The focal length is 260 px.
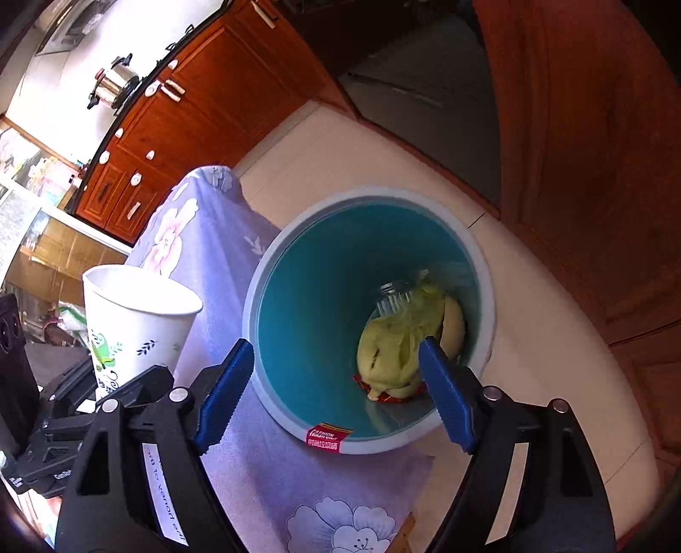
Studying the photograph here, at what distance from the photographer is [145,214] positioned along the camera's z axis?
109.4 centimetres

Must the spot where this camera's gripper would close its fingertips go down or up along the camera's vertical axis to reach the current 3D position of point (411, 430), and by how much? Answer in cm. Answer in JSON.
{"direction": "down", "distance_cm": 6.9}

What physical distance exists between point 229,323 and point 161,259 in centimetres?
18.6

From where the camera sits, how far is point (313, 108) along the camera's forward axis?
114.7cm

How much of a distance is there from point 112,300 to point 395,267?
0.997 ft

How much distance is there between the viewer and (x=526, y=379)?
41.0 centimetres

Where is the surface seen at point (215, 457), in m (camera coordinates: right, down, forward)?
(-0.098, 0.148, 0.156)

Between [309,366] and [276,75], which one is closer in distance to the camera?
[309,366]

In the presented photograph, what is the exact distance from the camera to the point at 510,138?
265mm

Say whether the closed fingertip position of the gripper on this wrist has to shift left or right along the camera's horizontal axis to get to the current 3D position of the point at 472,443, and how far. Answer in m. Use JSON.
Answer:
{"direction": "right", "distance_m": 0.037}

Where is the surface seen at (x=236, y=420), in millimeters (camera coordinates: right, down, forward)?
(-79, 114, 171)

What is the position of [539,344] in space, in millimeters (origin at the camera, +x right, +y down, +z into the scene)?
(431, 149, 418)

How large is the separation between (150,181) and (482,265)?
140.3 cm

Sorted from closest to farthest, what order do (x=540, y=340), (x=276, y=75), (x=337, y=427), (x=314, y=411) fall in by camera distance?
(x=337, y=427)
(x=314, y=411)
(x=540, y=340)
(x=276, y=75)

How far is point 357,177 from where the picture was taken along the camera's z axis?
84.1 cm

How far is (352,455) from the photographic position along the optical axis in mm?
246

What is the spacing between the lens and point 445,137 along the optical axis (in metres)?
0.447

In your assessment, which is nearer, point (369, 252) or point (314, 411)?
point (314, 411)

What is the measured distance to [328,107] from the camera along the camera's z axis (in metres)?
0.978

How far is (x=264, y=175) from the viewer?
114.3cm

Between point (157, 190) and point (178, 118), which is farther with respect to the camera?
point (157, 190)

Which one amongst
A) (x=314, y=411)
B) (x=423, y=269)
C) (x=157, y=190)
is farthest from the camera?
(x=157, y=190)

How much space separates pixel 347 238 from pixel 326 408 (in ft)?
0.617

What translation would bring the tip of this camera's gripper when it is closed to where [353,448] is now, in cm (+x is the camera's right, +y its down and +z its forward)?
(1.1, 9.1, 3.1)

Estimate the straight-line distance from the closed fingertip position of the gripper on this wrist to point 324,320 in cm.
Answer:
24.0

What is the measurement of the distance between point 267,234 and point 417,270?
0.962ft

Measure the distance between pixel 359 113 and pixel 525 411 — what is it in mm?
937
